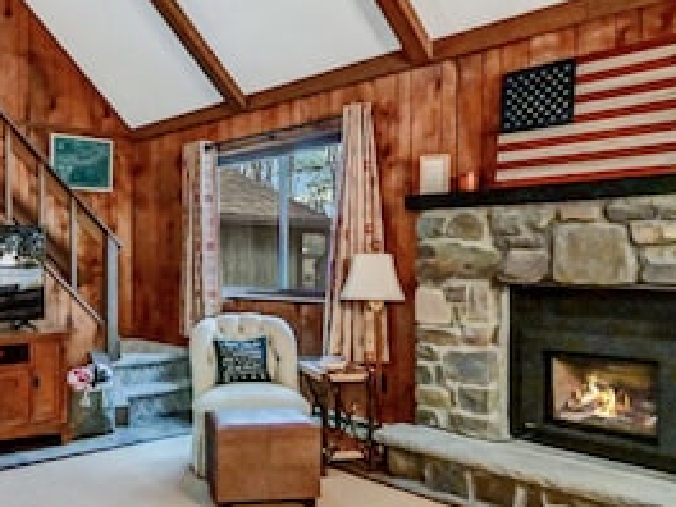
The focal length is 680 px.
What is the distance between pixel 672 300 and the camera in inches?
138

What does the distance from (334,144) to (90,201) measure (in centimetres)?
230

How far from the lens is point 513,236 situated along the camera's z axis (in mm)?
3818

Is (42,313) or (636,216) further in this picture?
(42,313)

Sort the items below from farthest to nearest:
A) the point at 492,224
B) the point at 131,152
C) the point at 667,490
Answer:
the point at 131,152 → the point at 492,224 → the point at 667,490

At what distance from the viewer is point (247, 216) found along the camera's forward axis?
19.2 ft

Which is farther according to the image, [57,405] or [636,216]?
[57,405]

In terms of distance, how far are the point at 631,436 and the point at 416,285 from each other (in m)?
1.31

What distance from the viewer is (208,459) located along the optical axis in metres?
3.48

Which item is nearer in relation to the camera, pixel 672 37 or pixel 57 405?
pixel 672 37

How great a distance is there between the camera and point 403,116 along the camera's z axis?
4359mm

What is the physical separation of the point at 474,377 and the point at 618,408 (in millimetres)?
656

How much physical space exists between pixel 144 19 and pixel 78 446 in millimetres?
3149

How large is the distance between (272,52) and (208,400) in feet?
8.01

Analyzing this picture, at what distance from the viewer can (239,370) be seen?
156 inches

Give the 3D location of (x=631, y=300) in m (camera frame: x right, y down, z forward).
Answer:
(1.30, 0.23, 3.60)

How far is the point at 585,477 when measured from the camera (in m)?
3.32

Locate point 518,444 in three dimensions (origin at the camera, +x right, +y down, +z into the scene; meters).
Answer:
(0.87, 1.00, 3.82)

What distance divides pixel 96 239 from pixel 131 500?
9.74ft

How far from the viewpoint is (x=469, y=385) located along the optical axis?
3947mm

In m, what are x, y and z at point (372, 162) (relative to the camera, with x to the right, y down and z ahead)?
(0.15, -0.55, 4.39)

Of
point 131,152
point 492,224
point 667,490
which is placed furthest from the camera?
point 131,152

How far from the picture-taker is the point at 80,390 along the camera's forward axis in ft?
14.0
